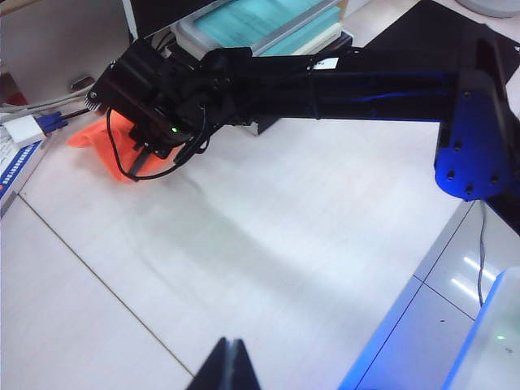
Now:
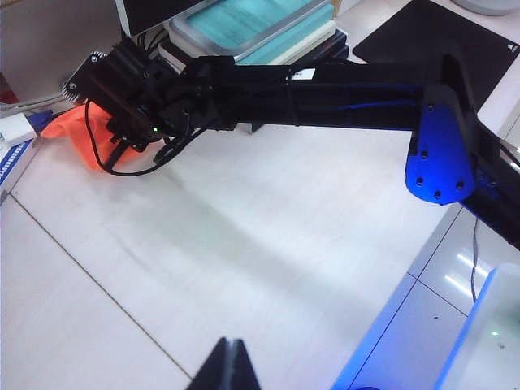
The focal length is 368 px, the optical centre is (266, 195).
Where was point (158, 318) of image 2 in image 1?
[163, 319]
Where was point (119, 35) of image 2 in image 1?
[126, 40]
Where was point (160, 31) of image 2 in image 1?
[166, 34]
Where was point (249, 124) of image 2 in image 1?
[256, 126]
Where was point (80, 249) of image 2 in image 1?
[86, 250]
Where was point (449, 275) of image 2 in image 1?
[456, 279]
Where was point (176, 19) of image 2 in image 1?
[184, 21]
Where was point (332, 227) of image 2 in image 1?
[338, 229]
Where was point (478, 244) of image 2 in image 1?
[484, 246]
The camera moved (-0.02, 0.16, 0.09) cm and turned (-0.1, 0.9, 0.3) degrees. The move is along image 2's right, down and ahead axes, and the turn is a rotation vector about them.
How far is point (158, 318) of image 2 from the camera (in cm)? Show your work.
In image 1: (163, 319)
Lens distortion: small
Corrected for the turn = (163, 319) rotated by (0.1, -0.9, -0.3) degrees = (157, 319)
Disparity in x = 157 − 158 = -1 px, too small to triangulate
Depth by eye ≈ 45.3 cm
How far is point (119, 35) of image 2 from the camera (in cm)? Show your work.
In image 1: (126, 40)
Lens distortion: small
Corrected for the turn = (126, 40) rotated by (0.1, -0.9, -0.3) degrees = (118, 39)
Disparity in y = 39 − 35 = 4 px, too small to triangulate
Depth by eye ≈ 62.7 cm
